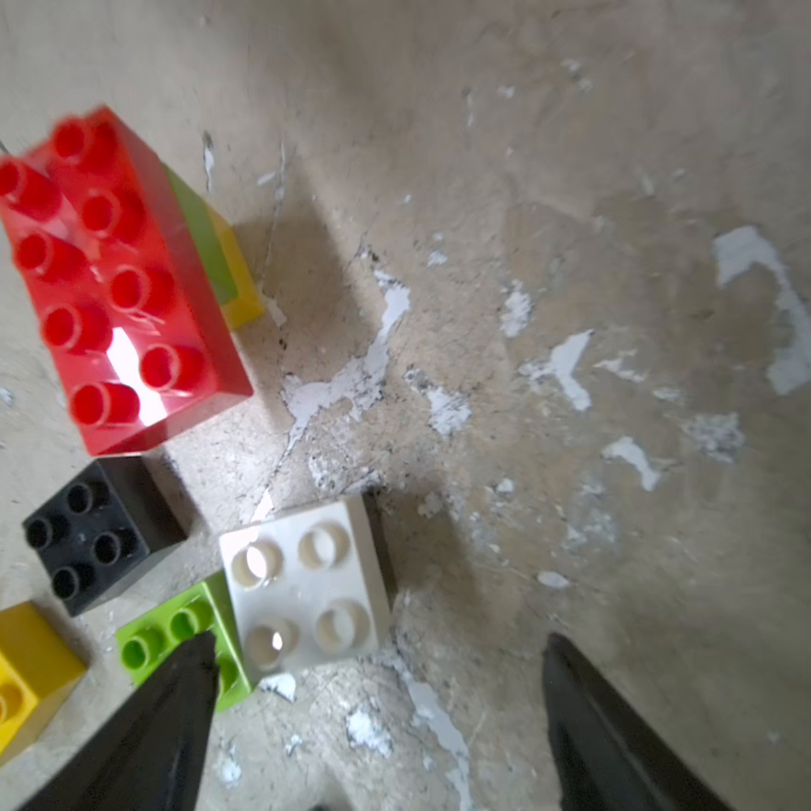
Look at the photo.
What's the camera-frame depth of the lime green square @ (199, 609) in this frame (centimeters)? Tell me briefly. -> About 12.6 cm from the camera.
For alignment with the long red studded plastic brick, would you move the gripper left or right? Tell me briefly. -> Pretty sure it's left.
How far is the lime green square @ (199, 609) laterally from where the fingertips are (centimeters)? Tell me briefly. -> It comes to 4.8 cm left.
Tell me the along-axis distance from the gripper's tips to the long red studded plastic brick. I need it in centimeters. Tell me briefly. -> 2.6 cm.
